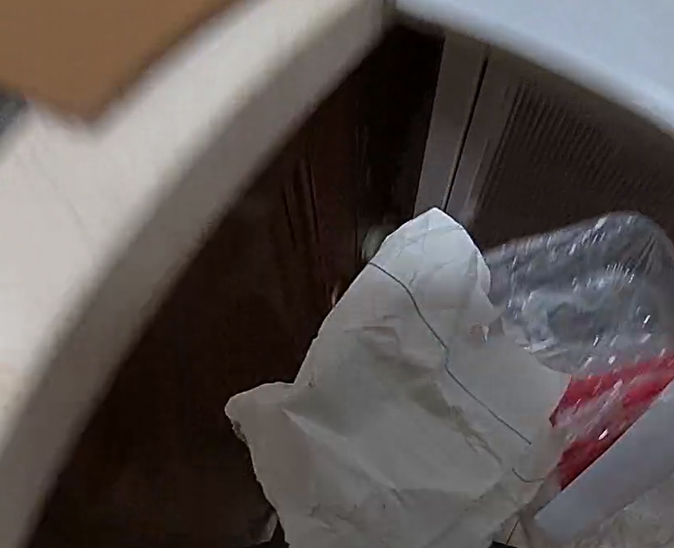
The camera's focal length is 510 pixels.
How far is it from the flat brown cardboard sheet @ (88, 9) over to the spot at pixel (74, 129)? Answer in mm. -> The distance from the flat brown cardboard sheet @ (88, 9) to the spot at pixel (74, 129) is 79 mm.
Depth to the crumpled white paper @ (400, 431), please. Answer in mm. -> The distance between the lens and the crumpled white paper @ (400, 431) is 91 mm.
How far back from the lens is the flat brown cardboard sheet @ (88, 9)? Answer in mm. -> Seen from the camera, the flat brown cardboard sheet @ (88, 9) lies at a depth of 189 mm.
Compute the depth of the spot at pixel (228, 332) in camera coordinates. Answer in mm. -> The spot at pixel (228, 332) is at a depth of 280 mm.
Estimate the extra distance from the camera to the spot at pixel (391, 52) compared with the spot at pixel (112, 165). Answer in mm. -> From the viewpoint, the spot at pixel (391, 52) is farther than the spot at pixel (112, 165) by approximately 118 mm.
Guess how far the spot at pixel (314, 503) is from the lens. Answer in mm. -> The spot at pixel (314, 503) has a depth from the camera of 87 mm.
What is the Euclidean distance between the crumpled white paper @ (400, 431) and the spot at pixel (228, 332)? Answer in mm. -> The crumpled white paper @ (400, 431) and the spot at pixel (228, 332) sit about 202 mm from each other.
